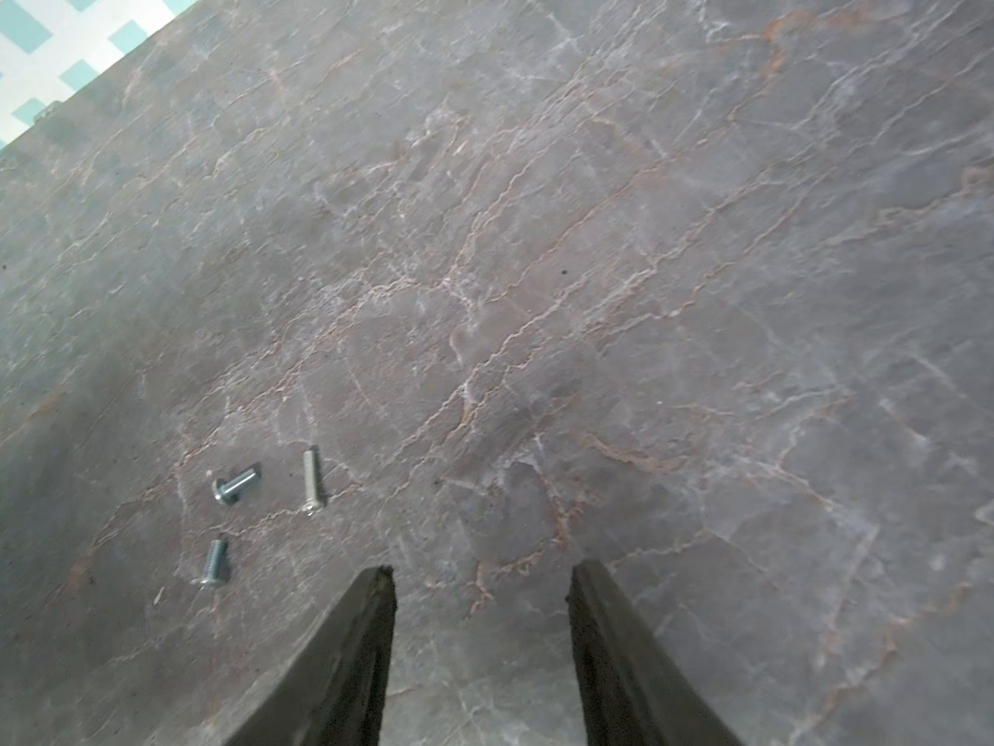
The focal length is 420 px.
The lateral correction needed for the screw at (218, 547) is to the left.
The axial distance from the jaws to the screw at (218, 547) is 5.5 centimetres.
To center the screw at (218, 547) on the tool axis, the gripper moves 10.6 centimetres left and 4.9 centimetres down.
